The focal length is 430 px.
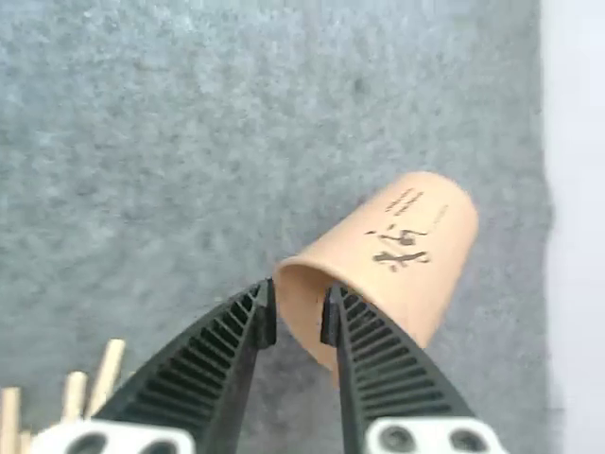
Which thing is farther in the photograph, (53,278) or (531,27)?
(531,27)

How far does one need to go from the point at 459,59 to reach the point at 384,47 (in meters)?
0.08

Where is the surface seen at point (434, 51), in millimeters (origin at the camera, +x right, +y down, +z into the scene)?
(100, -125, 316)

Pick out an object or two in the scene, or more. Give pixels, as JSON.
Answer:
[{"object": "paper cup", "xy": [397, 251]}]

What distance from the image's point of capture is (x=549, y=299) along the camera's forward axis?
355mm

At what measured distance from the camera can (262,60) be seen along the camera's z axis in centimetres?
23.4

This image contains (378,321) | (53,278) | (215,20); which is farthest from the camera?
(215,20)

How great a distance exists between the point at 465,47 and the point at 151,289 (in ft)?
0.96

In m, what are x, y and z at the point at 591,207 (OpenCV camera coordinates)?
(0.228, -0.011, 0.335)

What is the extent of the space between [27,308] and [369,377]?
0.14 m

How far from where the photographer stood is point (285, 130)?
23.8 centimetres

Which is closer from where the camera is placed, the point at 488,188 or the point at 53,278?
the point at 53,278

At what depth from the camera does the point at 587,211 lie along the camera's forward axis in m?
0.34

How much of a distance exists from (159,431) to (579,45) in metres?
0.41

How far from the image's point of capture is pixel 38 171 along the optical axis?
17.2cm

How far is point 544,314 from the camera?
35.7cm

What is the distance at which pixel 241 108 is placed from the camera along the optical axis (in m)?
0.23

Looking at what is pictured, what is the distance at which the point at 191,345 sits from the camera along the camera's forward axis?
0.331 ft
